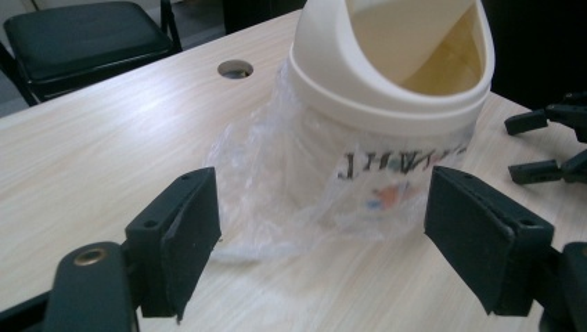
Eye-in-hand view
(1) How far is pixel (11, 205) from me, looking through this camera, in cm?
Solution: 25.8 centimetres
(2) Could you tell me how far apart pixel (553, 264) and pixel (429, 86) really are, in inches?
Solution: 8.8 inches
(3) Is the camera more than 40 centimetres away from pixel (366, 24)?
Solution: no
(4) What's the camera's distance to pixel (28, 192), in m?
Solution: 0.267 metres
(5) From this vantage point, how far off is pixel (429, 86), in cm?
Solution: 25.9 centimetres
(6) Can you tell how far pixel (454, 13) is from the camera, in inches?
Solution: 7.3 inches
